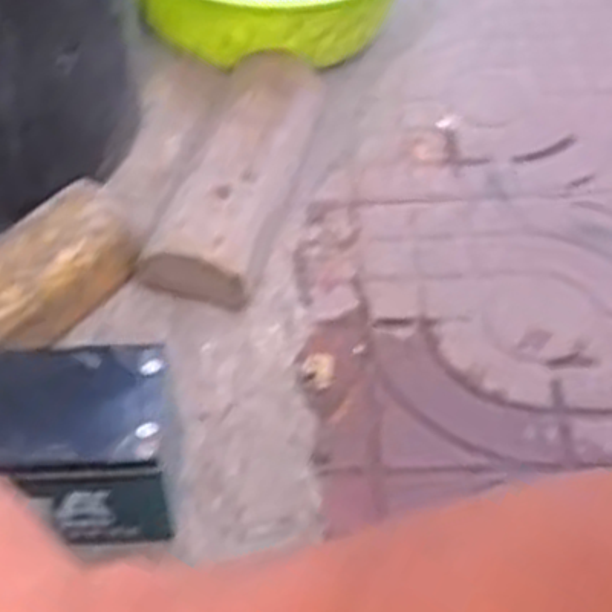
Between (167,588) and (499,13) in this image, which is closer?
(167,588)

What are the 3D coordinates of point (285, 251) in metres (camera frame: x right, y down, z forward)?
(-0.018, -0.048, 1.023)

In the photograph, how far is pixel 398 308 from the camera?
3.322 feet

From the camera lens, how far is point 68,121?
37.65 inches

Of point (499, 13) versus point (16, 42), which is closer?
point (16, 42)

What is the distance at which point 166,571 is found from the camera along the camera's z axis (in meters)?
0.393

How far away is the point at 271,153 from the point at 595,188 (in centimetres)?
31.6

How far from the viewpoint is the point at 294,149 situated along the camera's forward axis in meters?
1.065

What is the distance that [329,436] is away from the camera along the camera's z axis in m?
0.922

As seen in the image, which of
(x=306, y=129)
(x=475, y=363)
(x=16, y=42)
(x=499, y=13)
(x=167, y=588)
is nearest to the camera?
(x=167, y=588)

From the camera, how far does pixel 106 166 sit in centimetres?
107.6

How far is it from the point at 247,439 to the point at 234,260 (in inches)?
5.96

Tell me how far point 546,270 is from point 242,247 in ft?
0.909

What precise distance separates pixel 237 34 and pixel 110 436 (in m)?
0.511

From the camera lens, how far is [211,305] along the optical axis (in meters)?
0.962

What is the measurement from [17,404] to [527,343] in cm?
42.9

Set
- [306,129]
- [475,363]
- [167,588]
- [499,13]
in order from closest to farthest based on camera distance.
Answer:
1. [167,588]
2. [475,363]
3. [306,129]
4. [499,13]

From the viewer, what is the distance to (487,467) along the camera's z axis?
0.902m

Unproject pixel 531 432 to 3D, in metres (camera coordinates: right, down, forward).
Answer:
(0.174, 0.096, 0.922)

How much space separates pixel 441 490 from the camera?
90.0cm

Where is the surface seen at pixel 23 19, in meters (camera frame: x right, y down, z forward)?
(-0.214, -0.217, 0.858)

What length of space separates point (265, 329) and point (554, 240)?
0.288 meters
